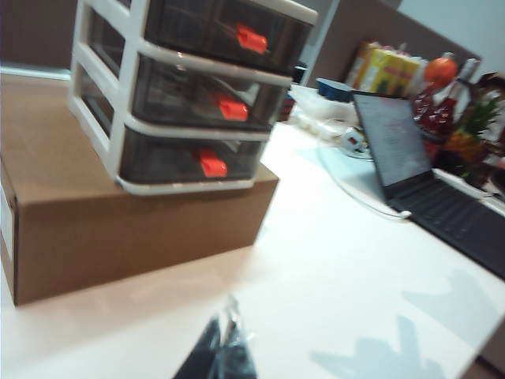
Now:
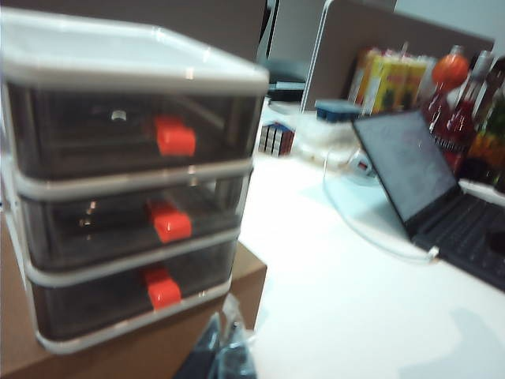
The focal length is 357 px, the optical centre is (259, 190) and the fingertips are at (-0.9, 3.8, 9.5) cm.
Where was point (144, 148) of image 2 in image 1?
[226, 45]
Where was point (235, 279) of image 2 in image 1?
[256, 181]
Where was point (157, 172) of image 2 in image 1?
[231, 65]
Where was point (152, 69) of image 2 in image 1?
out of view
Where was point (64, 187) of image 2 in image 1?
[169, 53]
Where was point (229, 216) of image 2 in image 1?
[263, 123]
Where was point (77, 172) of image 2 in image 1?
[179, 46]
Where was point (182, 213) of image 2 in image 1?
[239, 104]
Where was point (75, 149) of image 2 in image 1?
[182, 28]
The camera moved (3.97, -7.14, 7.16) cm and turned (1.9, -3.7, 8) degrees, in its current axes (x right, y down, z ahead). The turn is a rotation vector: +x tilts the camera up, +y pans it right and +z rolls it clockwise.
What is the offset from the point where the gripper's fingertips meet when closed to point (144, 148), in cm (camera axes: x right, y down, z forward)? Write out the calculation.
Match in image 1: (226, 45)
Lens distortion: small
Corrected for the turn = (226, 45) rotated by (-1.9, 3.7, -8) degrees = (231, 64)
Disparity in x = 231 - 144 = 87 px
Pixels from centre = 231 - 259 = -28 px
Depth = (focal length * move right - pixels from centre * move ahead) / disparity = (357 * 3.97 - (-28) * 7.16) / 87 = (1417.29 - (-200.48)) / 87 = 1617.77 / 87 = 18.6 cm
Right of the camera = (x - centre x) * depth / focal length = (144 - 259) * 18.6 / 357 = -6.0 cm
Down from the camera = (y - centre y) * depth / focal length = (148 - 190) * 18.6 / 357 = -2.2 cm
From the fingertips = (right, down, depth) - fingertips = (-6.0, -2.2, 18.6) - (-0.9, 3.8, 9.5) = (-5.1, -6.0, 9.1) cm
Between the fingers? no
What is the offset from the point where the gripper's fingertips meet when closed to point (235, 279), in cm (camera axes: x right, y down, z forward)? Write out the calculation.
Match in image 1: (256, 181)
Lens distortion: small
Corrected for the turn = (256, 181) rotated by (-1.9, 3.7, -8) degrees = (279, 192)
Disparity in y = 192 - 279 = -87 px
Pixels from centre = 192 - 190 = 2 px
Depth = (focal length * move down - pixels from centre * move ahead) / disparity = (357 * (-7.14) - 2 * 7.16) / (-87) = (-2548.98 - 14.32) / (-87) = -2563.3 / (-87) = 29.5 cm
Right of the camera = (x - centre x) * depth / focal length = (235 - 259) * 29.5 / 357 = -2.0 cm
Down from the camera = (y - centre y) * depth / focal length = (279 - 190) * 29.5 / 357 = 7.4 cm
From the fingertips = (right, down, depth) - fingertips = (-2.0, 7.4, 29.5) - (-0.9, 3.8, 9.5) = (-1.1, 3.6, 20.0) cm
Between the fingers? no
